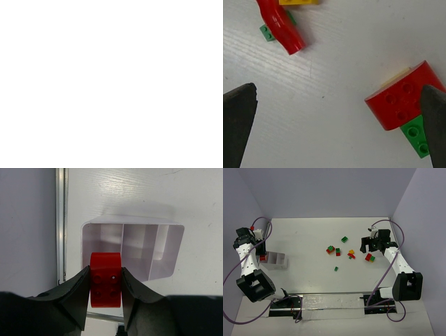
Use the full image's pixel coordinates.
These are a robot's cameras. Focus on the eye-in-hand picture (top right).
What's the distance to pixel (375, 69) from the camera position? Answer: 265 millimeters
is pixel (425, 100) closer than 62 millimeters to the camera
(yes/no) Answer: no
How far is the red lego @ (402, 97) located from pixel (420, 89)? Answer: 15 millimeters
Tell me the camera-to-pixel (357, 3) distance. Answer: 256 millimeters
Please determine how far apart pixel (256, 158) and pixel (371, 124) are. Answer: 130 millimeters
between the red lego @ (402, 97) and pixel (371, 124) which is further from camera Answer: pixel (371, 124)
